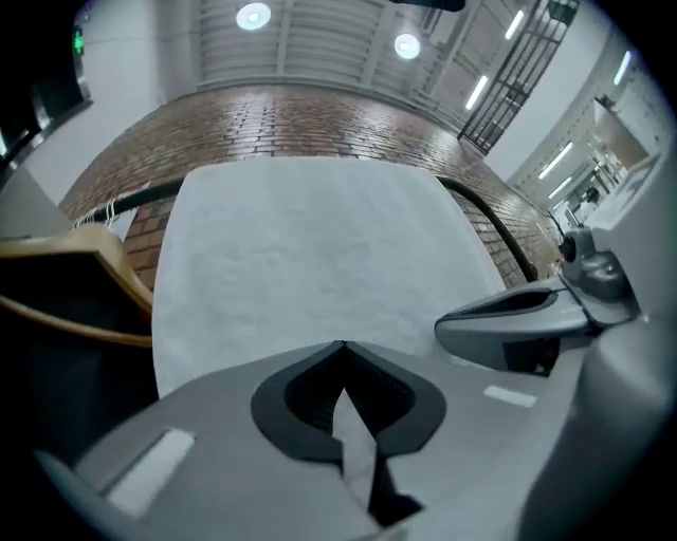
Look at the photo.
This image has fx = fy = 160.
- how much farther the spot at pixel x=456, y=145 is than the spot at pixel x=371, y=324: 1.498 m
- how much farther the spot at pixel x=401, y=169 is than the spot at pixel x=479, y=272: 0.063 m
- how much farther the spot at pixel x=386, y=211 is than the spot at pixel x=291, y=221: 0.032 m
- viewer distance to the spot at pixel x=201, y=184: 0.145 m
